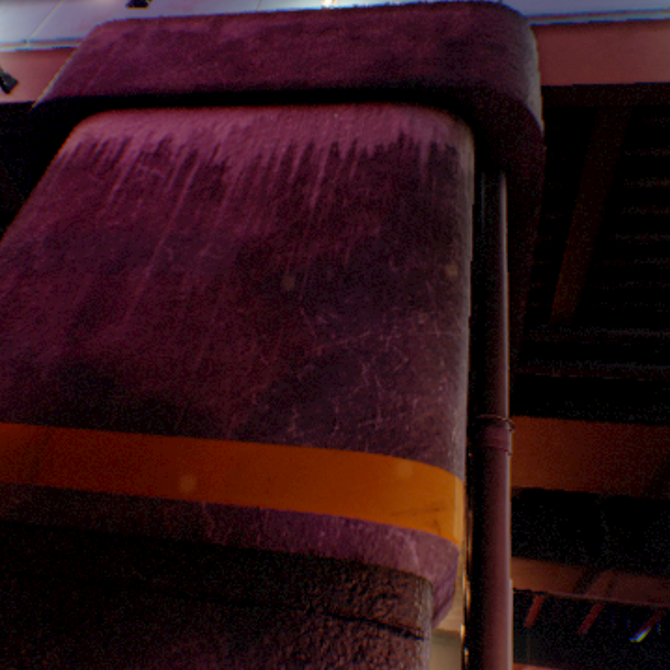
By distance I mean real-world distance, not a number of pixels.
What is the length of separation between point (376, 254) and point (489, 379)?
3.24 feet

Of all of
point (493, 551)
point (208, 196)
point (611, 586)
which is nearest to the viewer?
point (493, 551)

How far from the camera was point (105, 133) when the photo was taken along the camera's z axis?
4.69m

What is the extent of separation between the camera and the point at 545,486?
29.1ft

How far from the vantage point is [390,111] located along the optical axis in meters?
4.39

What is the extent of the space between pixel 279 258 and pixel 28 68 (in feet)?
18.1

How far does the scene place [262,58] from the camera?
194 inches

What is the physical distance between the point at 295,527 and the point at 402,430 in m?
0.67

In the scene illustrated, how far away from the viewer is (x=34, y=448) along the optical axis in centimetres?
298

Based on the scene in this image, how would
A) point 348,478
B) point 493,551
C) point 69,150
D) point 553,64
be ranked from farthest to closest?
point 553,64 → point 69,150 → point 493,551 → point 348,478

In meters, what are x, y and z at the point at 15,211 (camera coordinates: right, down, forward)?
(-4.19, -1.60, 7.94)

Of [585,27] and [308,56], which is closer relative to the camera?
[308,56]

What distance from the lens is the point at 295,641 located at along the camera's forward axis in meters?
2.33

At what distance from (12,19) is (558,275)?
7718mm

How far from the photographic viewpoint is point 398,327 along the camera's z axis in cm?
319

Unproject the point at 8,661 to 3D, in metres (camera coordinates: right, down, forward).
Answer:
(-1.35, 1.36, 2.42)

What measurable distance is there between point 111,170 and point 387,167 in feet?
6.55

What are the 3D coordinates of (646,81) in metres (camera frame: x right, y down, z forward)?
(2.82, -2.28, 5.50)

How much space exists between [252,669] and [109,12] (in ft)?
26.5

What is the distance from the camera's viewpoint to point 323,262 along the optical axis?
353cm

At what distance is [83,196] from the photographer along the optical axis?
13.9 ft

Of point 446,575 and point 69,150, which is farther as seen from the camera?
point 69,150

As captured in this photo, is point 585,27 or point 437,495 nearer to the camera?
point 437,495
